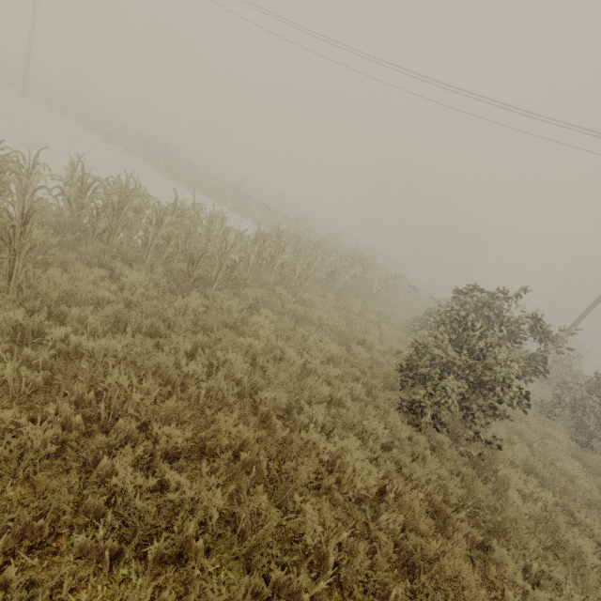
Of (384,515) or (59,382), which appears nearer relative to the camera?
(59,382)

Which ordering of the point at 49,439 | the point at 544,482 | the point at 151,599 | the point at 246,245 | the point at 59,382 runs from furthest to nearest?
the point at 246,245
the point at 544,482
the point at 59,382
the point at 49,439
the point at 151,599

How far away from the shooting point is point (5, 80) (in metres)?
23.6

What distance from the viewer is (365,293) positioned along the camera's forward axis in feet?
48.3

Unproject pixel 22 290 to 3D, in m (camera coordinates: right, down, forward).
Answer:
(-4.62, -0.16, 4.98)

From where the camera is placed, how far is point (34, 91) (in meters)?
24.5

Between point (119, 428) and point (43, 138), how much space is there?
21.4 m

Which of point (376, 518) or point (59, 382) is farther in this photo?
point (376, 518)

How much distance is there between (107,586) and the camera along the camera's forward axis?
2486mm

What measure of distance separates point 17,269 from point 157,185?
18278 millimetres

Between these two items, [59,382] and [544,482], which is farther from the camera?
[544,482]

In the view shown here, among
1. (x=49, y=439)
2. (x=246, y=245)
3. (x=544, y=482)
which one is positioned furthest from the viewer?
(x=246, y=245)

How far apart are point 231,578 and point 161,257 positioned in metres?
6.07

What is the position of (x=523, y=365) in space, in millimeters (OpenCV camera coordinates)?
(4392, 1285, 5918)

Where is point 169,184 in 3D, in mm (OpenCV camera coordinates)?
(-9945, -8804, 22812)

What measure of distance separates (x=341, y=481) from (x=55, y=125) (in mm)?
29990

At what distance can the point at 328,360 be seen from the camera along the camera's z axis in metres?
7.73

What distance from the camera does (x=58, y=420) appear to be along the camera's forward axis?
10.4ft

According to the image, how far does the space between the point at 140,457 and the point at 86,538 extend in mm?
777

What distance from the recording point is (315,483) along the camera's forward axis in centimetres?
364
